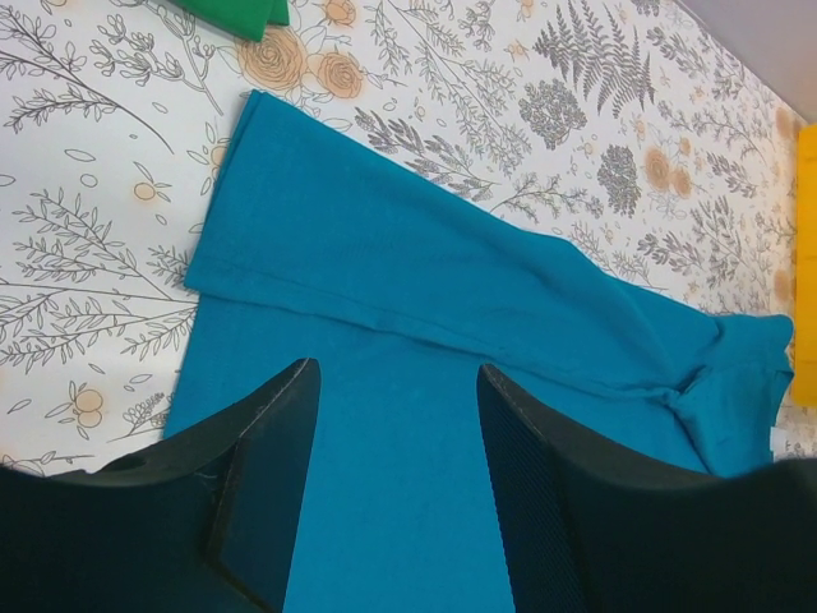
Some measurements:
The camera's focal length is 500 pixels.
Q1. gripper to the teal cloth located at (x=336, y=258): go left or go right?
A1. Confirmed: left.

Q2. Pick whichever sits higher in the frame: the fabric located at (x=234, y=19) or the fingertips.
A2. The fabric located at (x=234, y=19) is higher in the frame.

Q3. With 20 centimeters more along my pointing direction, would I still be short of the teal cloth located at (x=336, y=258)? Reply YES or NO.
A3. NO

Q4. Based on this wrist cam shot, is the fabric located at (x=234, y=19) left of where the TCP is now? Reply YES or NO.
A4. YES

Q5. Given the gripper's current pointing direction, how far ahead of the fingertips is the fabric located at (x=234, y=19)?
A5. Looks like 0.185 meters.

